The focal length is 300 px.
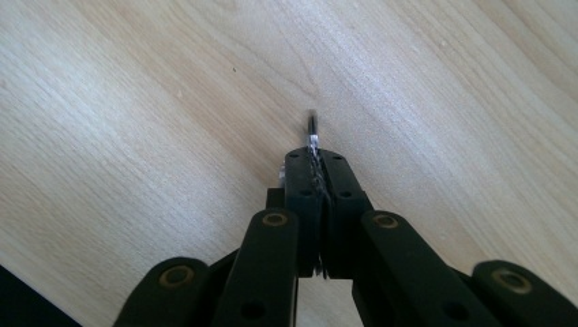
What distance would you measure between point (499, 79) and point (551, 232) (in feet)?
0.256

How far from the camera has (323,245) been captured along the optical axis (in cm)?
8.3

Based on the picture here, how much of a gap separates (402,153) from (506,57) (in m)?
0.065

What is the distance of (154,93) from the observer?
11.5cm

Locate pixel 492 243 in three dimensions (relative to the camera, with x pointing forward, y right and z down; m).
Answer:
(0.138, 0.096, 0.038)

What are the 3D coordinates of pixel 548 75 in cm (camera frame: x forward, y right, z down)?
(13.6, 12.0, -4.1)

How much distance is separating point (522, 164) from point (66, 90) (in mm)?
197

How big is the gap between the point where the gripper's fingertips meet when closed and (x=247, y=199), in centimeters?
2.9

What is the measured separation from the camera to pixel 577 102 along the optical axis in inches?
5.47

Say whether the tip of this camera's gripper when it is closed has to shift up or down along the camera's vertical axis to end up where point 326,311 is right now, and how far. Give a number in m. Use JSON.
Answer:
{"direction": "down", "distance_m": 0.059}

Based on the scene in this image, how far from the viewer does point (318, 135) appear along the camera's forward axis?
12.4 centimetres

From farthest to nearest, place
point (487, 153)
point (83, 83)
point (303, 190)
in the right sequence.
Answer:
point (487, 153), point (83, 83), point (303, 190)

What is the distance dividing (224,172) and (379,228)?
0.228 feet

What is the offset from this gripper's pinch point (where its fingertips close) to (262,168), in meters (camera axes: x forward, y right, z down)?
(0.009, -0.020, -0.004)

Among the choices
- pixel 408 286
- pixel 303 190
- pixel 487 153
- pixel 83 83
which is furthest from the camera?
pixel 487 153

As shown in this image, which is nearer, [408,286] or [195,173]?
[408,286]

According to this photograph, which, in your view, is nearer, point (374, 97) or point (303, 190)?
point (303, 190)

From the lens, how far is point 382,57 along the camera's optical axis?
12.5 cm

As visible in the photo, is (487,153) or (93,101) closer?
(93,101)

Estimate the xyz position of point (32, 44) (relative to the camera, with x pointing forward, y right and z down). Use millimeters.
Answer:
(108, -94, -44)

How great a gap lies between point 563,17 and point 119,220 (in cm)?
21.3

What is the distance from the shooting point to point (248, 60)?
4.66 inches

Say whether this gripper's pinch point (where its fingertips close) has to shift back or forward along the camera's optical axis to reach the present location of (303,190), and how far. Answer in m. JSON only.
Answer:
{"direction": "back", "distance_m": 0.031}

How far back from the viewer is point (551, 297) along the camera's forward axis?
0.171 ft

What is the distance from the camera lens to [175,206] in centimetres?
11.8

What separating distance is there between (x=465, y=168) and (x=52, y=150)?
0.171m

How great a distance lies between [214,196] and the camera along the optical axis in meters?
0.120
